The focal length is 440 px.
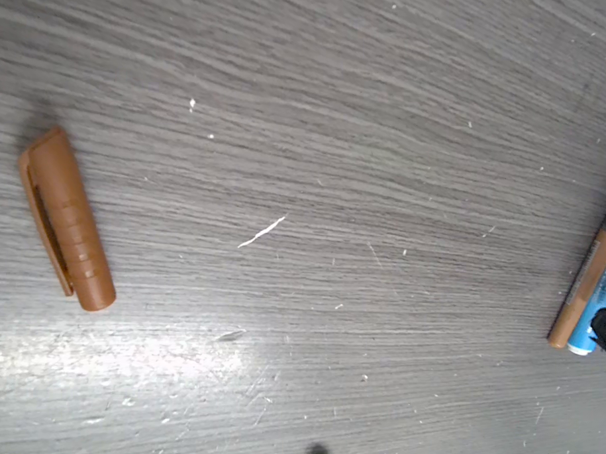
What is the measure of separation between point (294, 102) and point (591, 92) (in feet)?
0.592

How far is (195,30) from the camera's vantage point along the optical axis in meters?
0.150

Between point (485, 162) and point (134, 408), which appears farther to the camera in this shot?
point (485, 162)

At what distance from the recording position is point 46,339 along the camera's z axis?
150mm

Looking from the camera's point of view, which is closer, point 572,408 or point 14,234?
point 14,234

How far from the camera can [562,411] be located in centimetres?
39.4

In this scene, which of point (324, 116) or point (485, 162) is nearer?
point (324, 116)

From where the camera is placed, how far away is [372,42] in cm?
18.8

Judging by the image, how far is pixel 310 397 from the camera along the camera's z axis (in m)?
0.234

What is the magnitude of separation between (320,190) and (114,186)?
0.284ft

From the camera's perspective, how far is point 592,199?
0.306 metres

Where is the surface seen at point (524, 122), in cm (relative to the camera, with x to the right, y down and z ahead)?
(10.8, -4.8, 25.0)

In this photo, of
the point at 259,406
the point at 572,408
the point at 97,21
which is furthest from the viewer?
the point at 572,408

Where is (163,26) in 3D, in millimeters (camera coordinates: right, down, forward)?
(-46, -60, 144)

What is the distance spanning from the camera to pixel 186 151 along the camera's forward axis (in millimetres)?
159

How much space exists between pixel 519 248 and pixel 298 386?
15.3cm

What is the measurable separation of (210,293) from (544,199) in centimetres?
20.2

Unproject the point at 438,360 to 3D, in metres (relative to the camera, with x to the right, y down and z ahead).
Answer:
(0.080, 0.077, 0.281)

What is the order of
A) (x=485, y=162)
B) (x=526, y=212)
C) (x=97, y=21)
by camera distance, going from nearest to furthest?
1. (x=97, y=21)
2. (x=485, y=162)
3. (x=526, y=212)

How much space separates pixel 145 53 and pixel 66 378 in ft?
0.384

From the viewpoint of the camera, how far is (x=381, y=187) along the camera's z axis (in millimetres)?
214

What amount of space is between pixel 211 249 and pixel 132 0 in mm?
85

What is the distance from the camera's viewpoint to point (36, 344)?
5.85 inches
